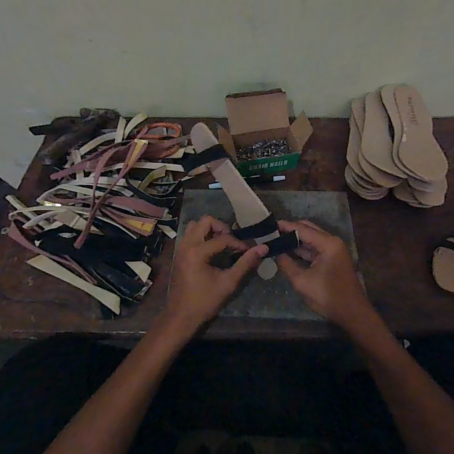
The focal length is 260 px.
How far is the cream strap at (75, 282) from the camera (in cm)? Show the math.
Edges: (33, 257), (120, 307)
Actual size ~ 15.4 cm
Size in pixels = sqrt((120 - 33)**2 + (307 - 257)**2) = 100 px
Distance from the camera = focal length * actual size / size in pixels = 260 * 15.4 / 100 = 40.0 cm
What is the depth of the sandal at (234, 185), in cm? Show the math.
Edges: (191, 129), (292, 251)
Actual size ~ 21.8 cm
Size in pixels = sqrt((292 - 191)**2 + (251 - 129)**2) = 158 px
Distance from the camera = focal length * actual size / size in pixels = 260 * 21.8 / 158 = 35.9 cm
